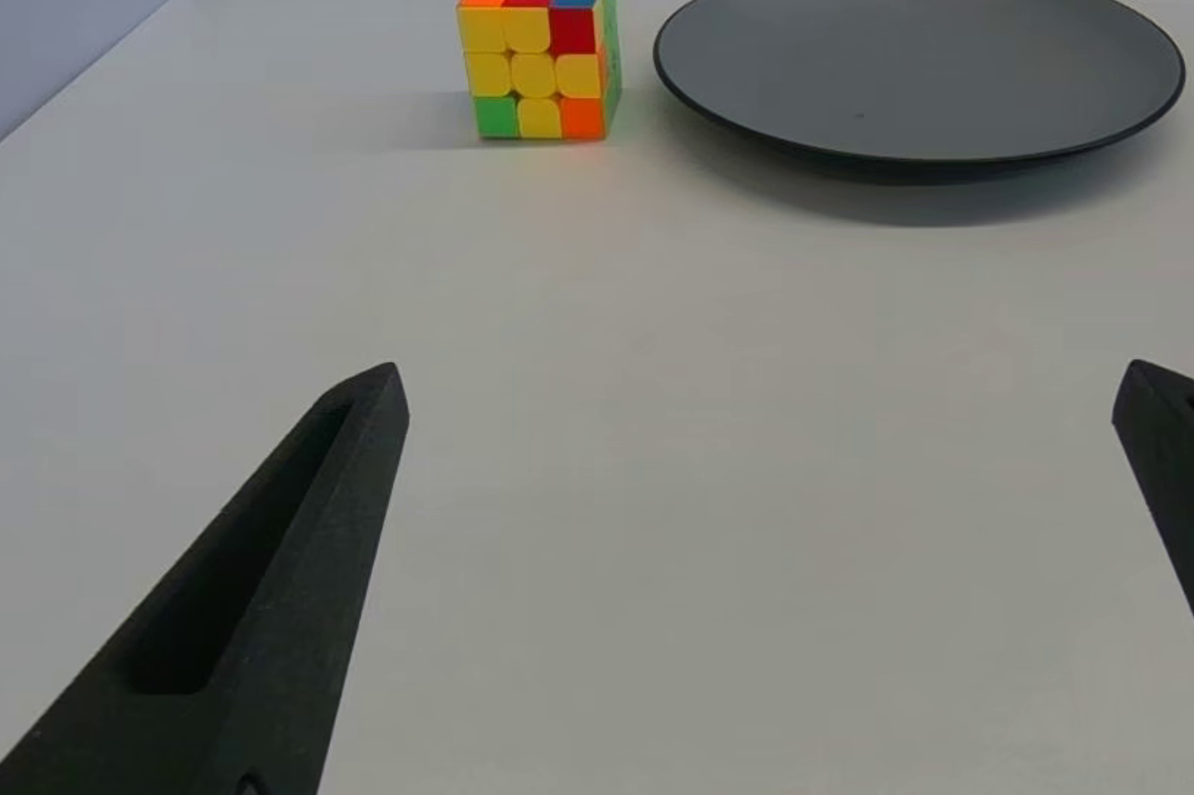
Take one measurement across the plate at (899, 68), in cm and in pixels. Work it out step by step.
Real span ≈ 22.1 cm
Edge pixels: (654, 57), (1182, 79)
Span in pixels = sqrt((1182 - 654)^2 + (79 - 57)^2) = 528 px
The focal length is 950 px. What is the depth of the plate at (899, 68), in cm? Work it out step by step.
Distance = focal length * real span / span in pixels = 950 * 22.1 / 528 = 39.8 cm
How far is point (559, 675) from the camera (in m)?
0.21
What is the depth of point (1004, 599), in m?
0.22
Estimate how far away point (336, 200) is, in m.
0.37
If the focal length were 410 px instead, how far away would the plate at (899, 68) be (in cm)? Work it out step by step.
Distance = focal length * real span / span in pixels = 410 * 22.1 / 528 = 17.2 cm
